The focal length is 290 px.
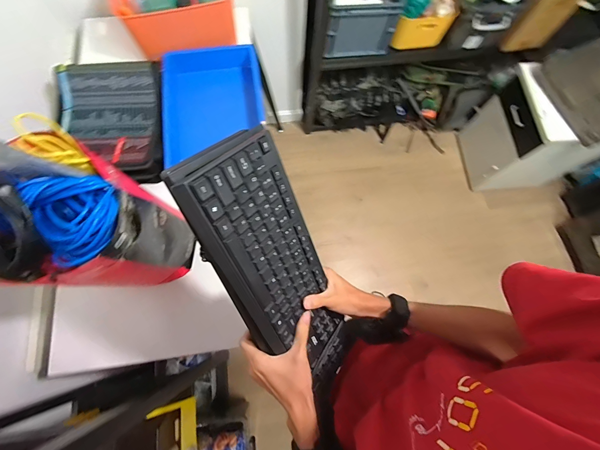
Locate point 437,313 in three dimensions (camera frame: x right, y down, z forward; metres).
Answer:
(0.210, 0.135, 0.442)

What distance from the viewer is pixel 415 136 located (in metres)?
1.77

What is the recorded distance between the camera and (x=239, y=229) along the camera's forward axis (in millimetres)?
324

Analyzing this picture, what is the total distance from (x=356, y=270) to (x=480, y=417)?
1338 mm

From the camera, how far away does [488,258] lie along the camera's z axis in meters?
1.69

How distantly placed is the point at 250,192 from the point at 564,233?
2.01 m

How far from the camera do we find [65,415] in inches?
34.84

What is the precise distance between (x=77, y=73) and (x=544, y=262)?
7.535 feet

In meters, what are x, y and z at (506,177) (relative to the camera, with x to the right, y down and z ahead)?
(1.073, -0.246, 1.494)

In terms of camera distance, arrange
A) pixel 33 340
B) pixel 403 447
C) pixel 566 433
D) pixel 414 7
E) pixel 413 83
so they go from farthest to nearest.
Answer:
pixel 413 83, pixel 414 7, pixel 33 340, pixel 403 447, pixel 566 433

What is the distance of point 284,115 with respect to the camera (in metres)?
1.66

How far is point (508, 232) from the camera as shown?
66.22 inches

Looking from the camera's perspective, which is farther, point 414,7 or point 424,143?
point 424,143

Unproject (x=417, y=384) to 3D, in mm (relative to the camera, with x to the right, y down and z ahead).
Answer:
(162, 220, 396)

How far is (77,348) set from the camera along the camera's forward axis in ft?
2.41

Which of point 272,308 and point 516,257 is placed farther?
point 516,257

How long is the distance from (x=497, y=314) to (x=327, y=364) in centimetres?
27.0

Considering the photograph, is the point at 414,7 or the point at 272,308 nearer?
the point at 272,308

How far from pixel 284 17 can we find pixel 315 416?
1.31 meters

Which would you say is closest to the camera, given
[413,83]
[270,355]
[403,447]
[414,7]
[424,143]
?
[403,447]

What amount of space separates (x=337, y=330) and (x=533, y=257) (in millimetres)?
1708

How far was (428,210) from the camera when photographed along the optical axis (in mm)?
1747

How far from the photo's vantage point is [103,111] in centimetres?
88.2
